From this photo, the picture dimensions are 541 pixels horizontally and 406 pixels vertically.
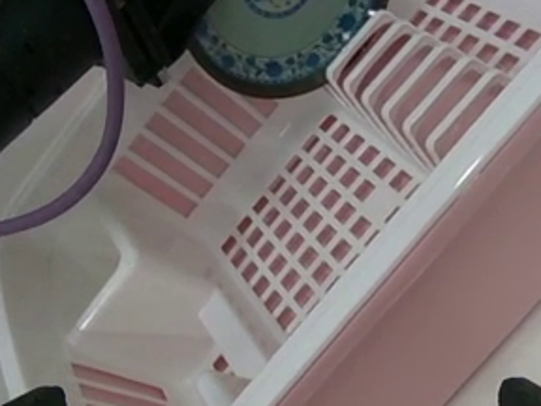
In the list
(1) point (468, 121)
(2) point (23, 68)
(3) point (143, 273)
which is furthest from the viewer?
(3) point (143, 273)

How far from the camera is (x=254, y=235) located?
559mm

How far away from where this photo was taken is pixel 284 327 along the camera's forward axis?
1.619ft

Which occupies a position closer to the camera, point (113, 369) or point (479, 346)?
point (479, 346)

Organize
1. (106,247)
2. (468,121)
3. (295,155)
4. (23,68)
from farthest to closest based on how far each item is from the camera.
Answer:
(295,155)
(106,247)
(468,121)
(23,68)

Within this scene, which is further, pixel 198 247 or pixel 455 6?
pixel 198 247

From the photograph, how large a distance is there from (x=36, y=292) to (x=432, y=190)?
31.8cm

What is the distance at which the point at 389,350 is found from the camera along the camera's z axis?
33.2 cm

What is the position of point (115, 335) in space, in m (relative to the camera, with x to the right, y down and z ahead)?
(-0.103, 0.089, 0.494)

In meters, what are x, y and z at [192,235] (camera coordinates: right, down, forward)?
(-0.060, 0.027, 0.582)

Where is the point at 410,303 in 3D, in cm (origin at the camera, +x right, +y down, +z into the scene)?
(6.1, 4.4, 32.0)

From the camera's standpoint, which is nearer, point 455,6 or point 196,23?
point 196,23

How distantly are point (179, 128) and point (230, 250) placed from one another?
0.097 metres

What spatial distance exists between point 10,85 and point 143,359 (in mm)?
213

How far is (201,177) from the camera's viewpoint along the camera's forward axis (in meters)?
0.578

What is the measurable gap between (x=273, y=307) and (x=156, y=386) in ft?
0.320

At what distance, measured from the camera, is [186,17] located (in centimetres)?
44.6

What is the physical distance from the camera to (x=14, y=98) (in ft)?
1.241

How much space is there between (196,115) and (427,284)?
0.282 metres

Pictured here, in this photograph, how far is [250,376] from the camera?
0.455 meters

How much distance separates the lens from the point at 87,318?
0.483 m

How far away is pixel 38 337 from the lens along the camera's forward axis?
0.471 metres

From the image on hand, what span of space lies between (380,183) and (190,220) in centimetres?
16.5
